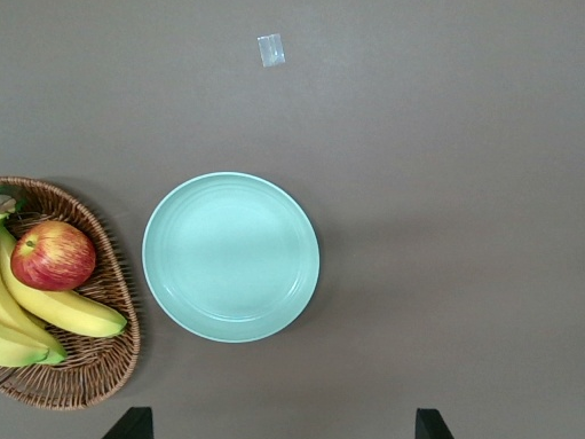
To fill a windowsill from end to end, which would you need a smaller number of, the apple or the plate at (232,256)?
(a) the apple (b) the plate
b
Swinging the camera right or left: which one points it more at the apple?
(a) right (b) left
b
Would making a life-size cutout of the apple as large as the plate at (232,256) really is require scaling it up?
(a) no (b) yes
b
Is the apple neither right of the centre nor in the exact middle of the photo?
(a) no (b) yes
b
